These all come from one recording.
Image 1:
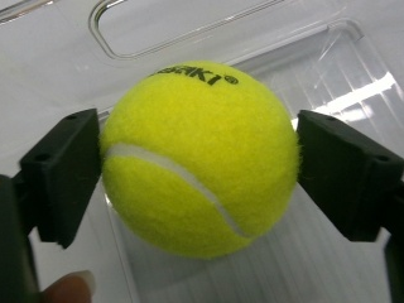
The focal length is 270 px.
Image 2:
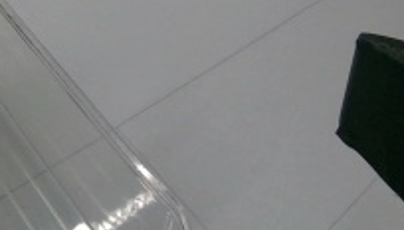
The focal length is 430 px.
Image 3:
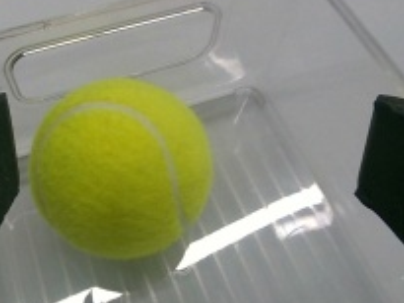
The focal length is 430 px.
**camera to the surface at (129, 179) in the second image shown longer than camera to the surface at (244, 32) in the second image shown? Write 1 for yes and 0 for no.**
0

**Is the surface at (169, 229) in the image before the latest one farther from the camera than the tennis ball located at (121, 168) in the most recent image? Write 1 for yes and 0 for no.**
1

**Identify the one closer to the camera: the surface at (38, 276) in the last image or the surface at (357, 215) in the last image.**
the surface at (38, 276) in the last image

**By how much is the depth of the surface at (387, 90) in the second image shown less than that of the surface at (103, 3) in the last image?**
0.160 metres

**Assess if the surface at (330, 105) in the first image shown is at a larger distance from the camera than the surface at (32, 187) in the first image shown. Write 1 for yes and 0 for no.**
1

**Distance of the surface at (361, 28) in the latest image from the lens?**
0.156 metres

